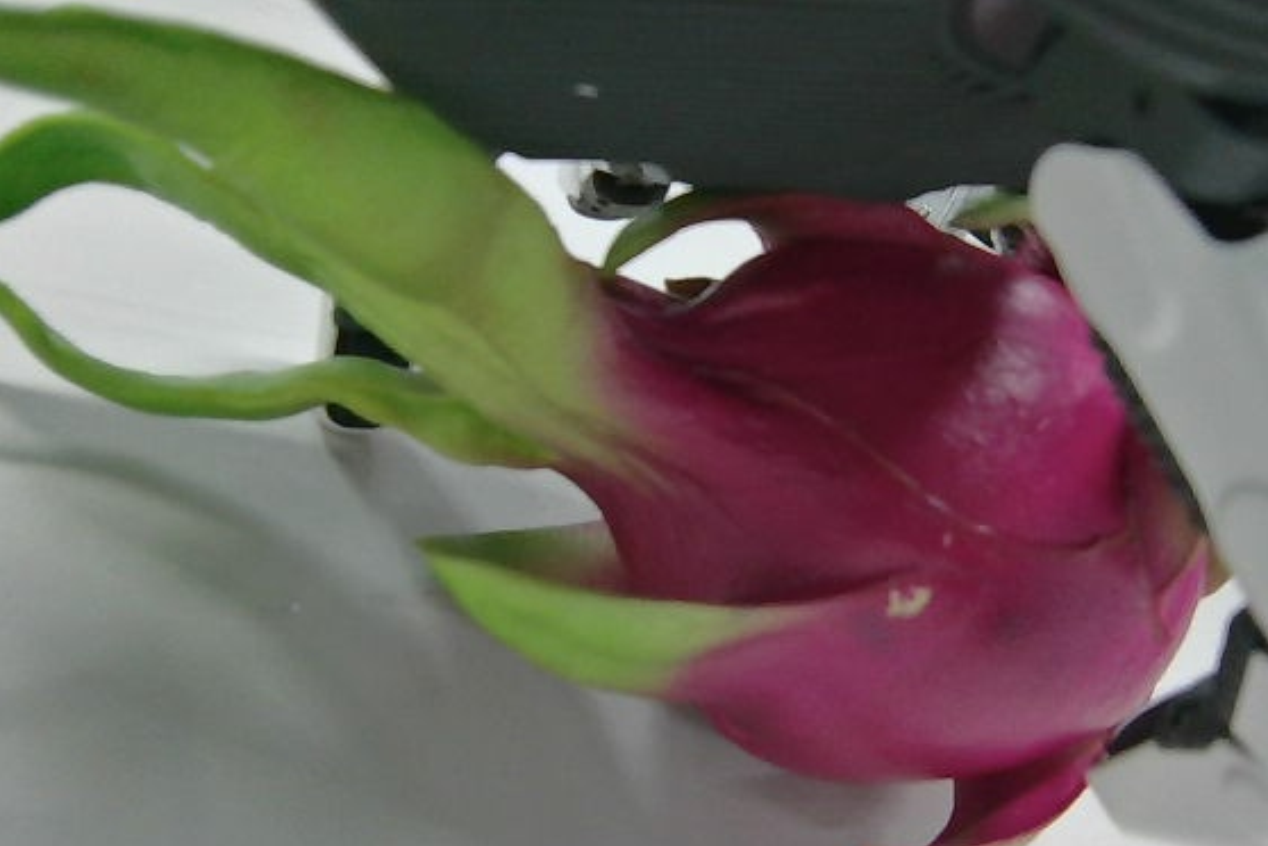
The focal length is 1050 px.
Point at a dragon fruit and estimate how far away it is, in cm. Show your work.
Pixel: (894, 544)
Opposite edges: (17, 12), (1154, 678)
Size in the image = √((1154 − 17)² + (678 − 12)²) = 1318 px
True size ≈ 16.5 cm
Depth = focal length × true size ÷ size in the image = 1050 × 16.5 ÷ 1318 = 13.1 cm
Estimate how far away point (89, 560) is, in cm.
15.9
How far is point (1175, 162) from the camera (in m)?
0.075
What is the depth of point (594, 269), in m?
0.121
